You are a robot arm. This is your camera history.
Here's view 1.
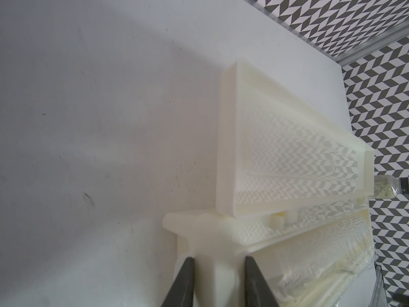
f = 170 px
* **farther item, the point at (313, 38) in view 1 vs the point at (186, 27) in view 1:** the point at (313, 38) in view 1
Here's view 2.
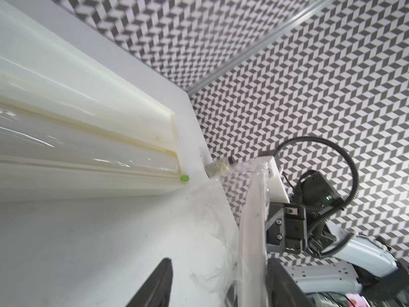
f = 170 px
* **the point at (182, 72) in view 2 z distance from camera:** 75.2 cm
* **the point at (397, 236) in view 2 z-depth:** 61.4 cm
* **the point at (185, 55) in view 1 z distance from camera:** 20.4 cm
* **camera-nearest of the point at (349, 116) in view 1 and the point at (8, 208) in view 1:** the point at (8, 208) in view 1
